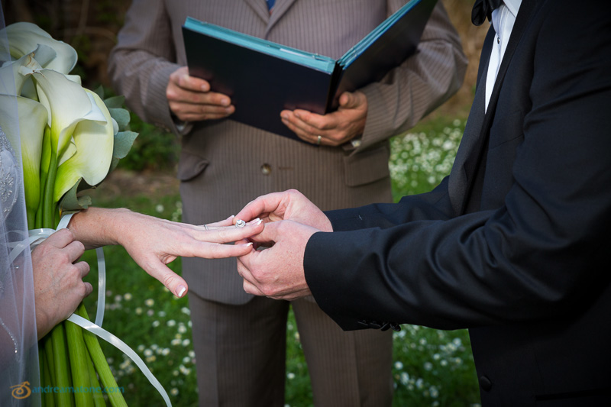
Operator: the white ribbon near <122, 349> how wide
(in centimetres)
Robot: around 0.9 cm
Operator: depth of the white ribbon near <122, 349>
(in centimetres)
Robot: around 90.1 cm
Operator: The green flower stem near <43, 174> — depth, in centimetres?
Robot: around 90.3 cm
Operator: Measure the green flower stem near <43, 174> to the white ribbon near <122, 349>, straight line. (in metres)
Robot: around 0.209 m
